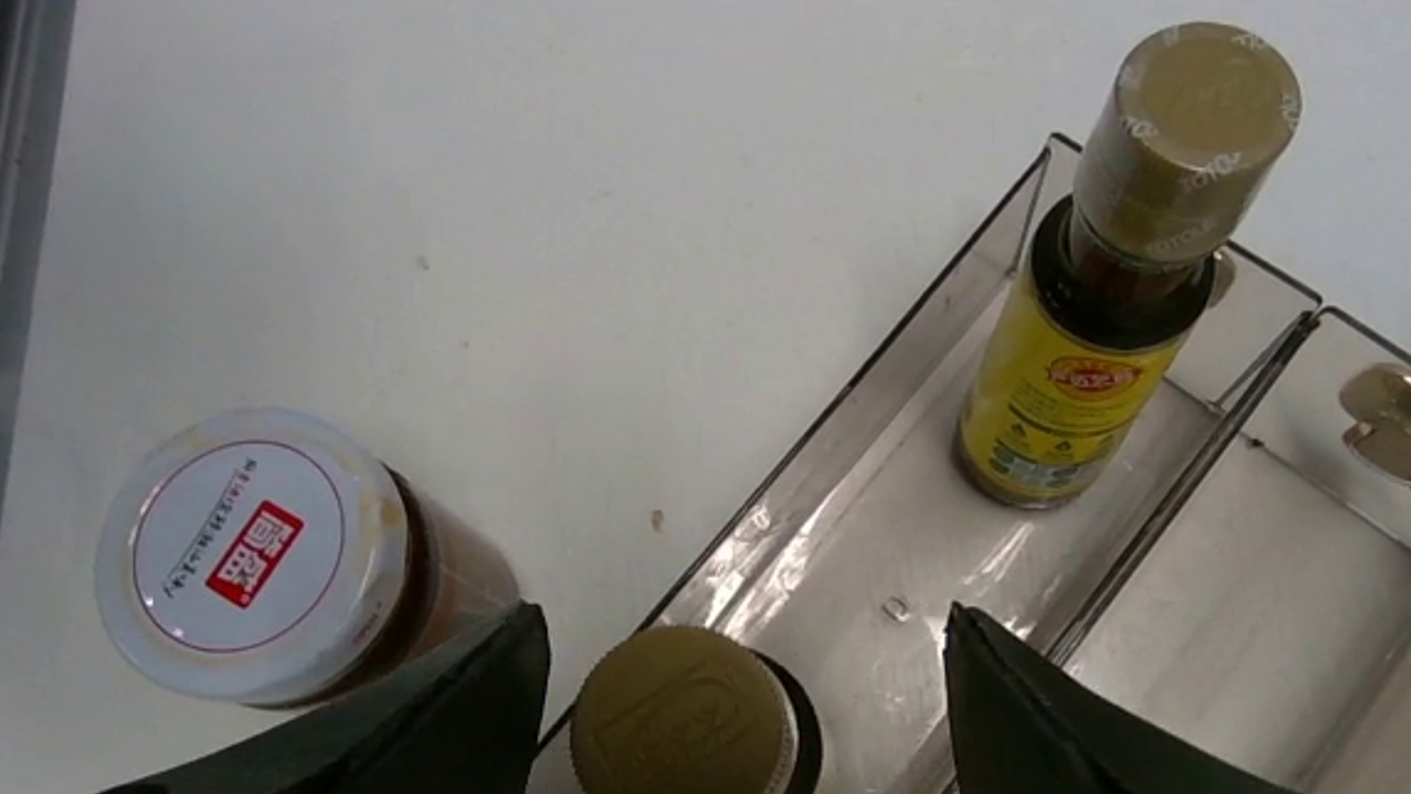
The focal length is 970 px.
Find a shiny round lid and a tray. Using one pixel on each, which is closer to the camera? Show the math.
Shiny round lid: at (250, 568), depth ≈ 19.2 cm
Tray: at (837, 570), depth ≈ 28.3 cm
Compare the depths: 19.2 < 28.3
Closer to the camera: shiny round lid
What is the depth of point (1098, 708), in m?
0.102
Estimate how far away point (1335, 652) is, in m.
0.271
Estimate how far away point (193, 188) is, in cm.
33.2
